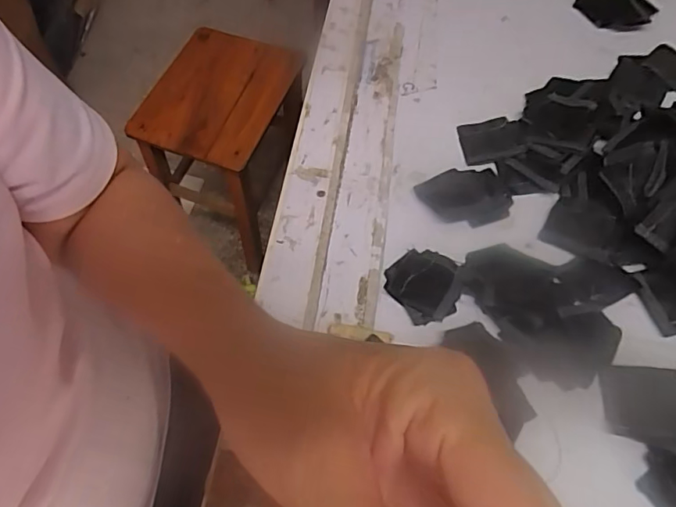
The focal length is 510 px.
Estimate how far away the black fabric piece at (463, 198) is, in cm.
45.7
